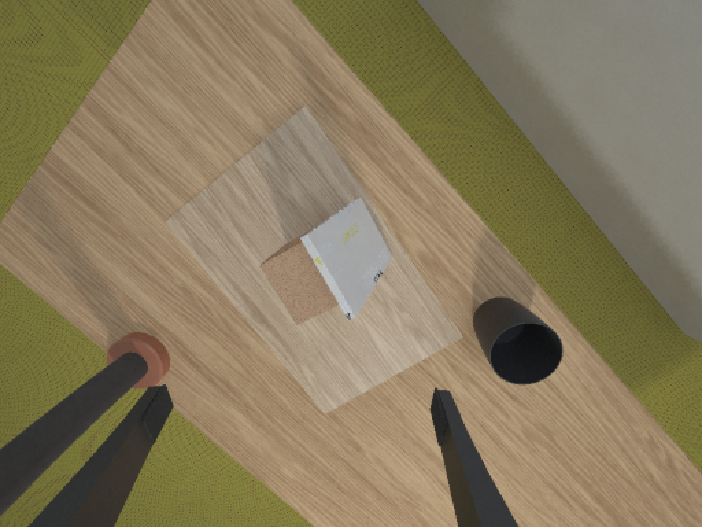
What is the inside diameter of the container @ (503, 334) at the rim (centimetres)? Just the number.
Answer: 7.9
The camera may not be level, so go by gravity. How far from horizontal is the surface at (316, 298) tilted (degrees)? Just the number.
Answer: 0
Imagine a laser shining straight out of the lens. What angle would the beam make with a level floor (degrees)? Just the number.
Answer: 74
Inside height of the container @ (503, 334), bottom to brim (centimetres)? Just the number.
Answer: 8.6
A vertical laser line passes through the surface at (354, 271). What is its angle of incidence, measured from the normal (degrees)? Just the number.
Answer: 72
